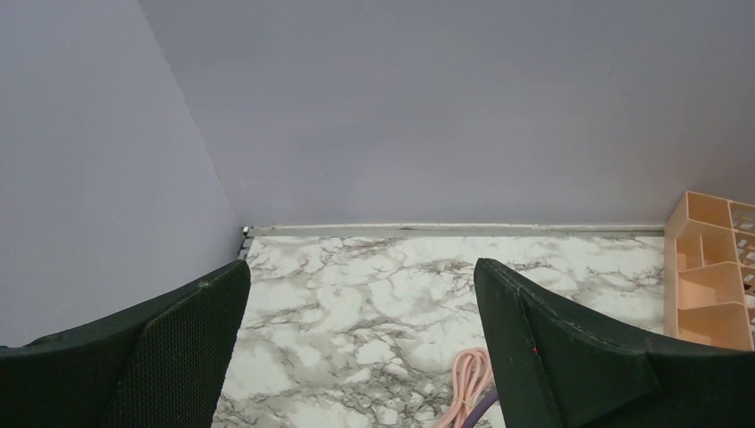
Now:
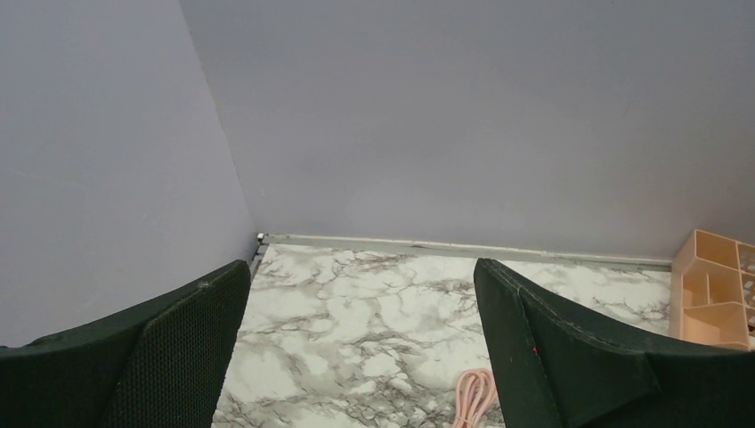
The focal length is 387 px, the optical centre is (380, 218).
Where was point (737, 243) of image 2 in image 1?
[729, 202]
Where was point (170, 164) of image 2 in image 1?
[138, 160]
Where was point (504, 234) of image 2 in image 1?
[493, 210]
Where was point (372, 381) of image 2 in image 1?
[367, 368]
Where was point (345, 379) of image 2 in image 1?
[339, 368]
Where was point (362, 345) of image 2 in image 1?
[355, 333]
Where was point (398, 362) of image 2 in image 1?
[392, 347]
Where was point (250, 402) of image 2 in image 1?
[243, 399]
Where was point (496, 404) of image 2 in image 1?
[494, 384]
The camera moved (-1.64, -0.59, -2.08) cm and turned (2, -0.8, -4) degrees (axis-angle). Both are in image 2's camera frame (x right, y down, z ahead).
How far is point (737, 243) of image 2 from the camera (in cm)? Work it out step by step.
In image 1: (729, 202)
Lens distortion: small
Without the rotation = (729, 202) rotated by (-2, 0.8, 4) degrees = (739, 240)
Disparity in y = 240 - 243 = -3 px, too small to triangulate
Depth ~ 67.7 cm
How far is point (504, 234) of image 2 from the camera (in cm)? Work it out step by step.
In image 1: (493, 210)
Lens distortion: small
Without the rotation = (493, 210) rotated by (-2, 0.8, 4) degrees = (499, 232)
Disparity in x = 499 - 504 = -5 px, too small to triangulate
Depth ~ 78.5 cm
